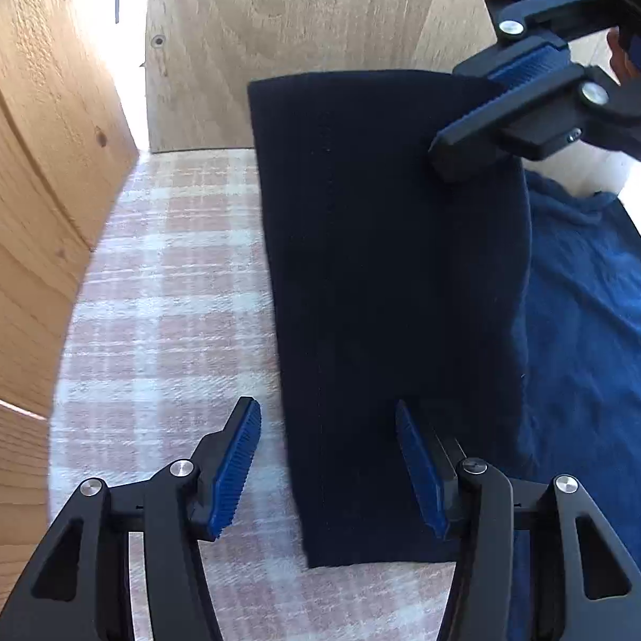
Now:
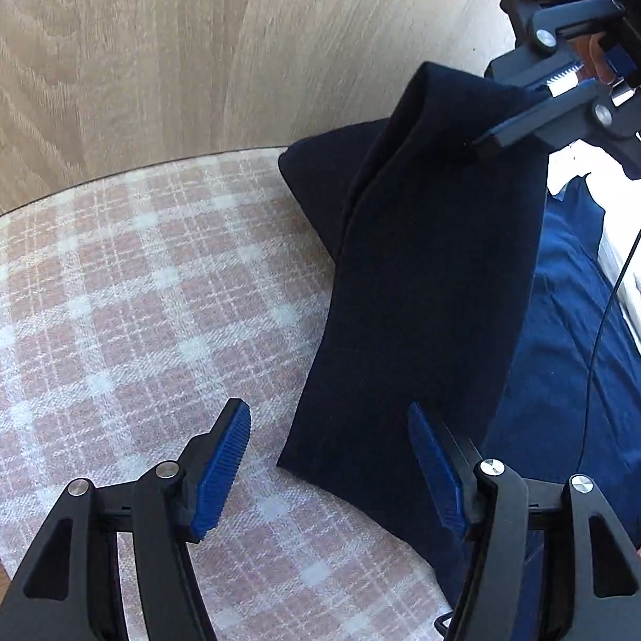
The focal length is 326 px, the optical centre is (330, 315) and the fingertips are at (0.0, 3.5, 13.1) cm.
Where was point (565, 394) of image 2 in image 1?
out of view
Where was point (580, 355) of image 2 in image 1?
out of view
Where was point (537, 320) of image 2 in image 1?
[629, 373]
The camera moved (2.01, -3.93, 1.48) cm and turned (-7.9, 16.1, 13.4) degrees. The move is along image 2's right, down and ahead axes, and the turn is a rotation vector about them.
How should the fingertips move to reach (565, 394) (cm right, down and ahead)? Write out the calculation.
Match in image 1: out of view, so can't triangulate
Depth ≈ 21.2 cm
Right of the camera ≈ 19.5 cm
Down from the camera ≈ 6.6 cm
Offset = (right, down, depth) - fingertips = (19.5, 6.6, 21.2) - (0.0, 3.5, 13.1) = (19.5, 3.1, 8.1) cm
Between the fingers? no
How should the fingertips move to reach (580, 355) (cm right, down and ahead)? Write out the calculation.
Match in image 1: out of view, so can't triangulate
Depth ≈ 24.6 cm
Right of the camera ≈ 24.3 cm
Down from the camera ≈ 3.8 cm
Offset = (right, down, depth) - fingertips = (24.3, 3.8, 24.6) - (0.0, 3.5, 13.1) = (24.3, 0.3, 11.5) cm
Between the fingers? no
